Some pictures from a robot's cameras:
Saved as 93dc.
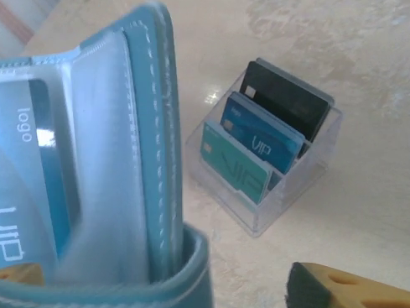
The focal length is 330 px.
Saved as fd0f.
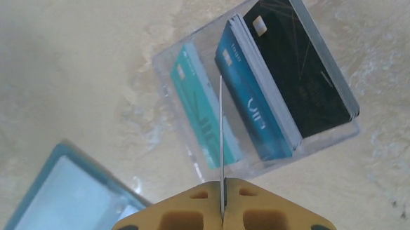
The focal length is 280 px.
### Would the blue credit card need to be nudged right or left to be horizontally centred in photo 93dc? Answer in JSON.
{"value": "left"}

